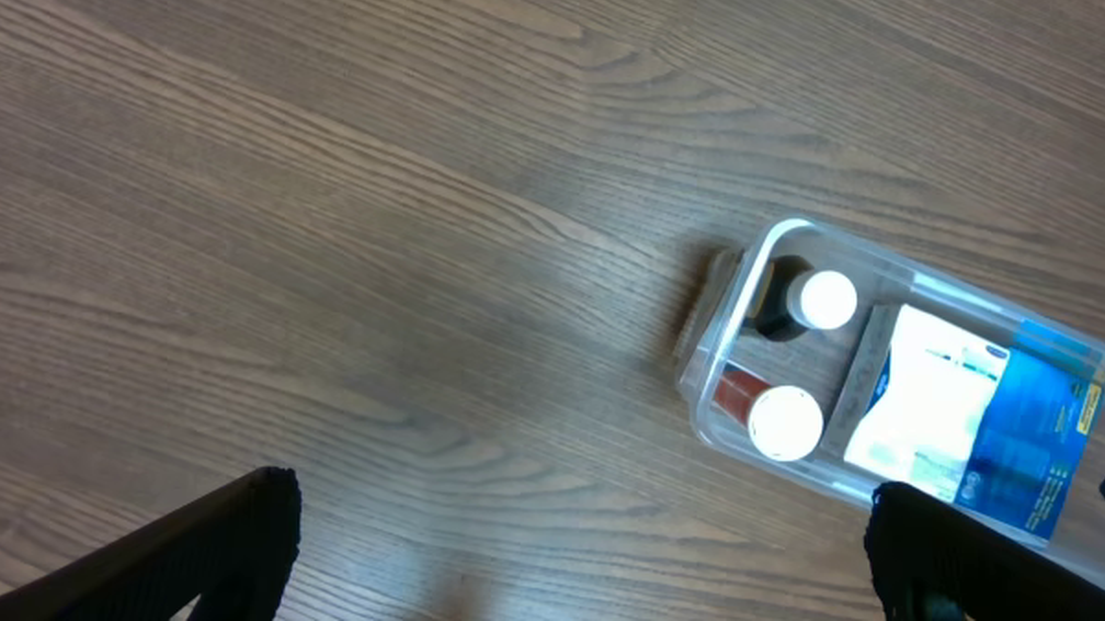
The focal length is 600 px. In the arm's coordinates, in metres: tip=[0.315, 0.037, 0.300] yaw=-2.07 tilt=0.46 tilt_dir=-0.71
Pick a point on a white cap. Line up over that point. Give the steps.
White cap: at (786, 419)
Spot straight below the gripper: (532, 336)
Offset right in the picture ≈ 0.112 m
Offset up in the picture ≈ -0.026 m
Picture right, in the arm's axes = (cos(yaw), sin(yaw)) = (cos(-2.07), sin(-2.07)) = (-0.479, -0.878)
Picture up, in the arm's axes = (-sin(yaw), cos(yaw)) = (0.878, -0.479)
Move = offset right * picture right + offset up * picture up = 0.112 * (-0.479, -0.878) + (-0.026) * (0.878, -0.479) = (-0.076, -0.086) m
Target = tip + move = (0.315, 0.037) + (-0.076, -0.086) = (0.239, -0.049) m
Distance to move = sqrt((-0.076)^2 + (-0.086)^2) = 0.115 m
Lined up already (within 0.02 m)? 0.115 >= 0.02, so no
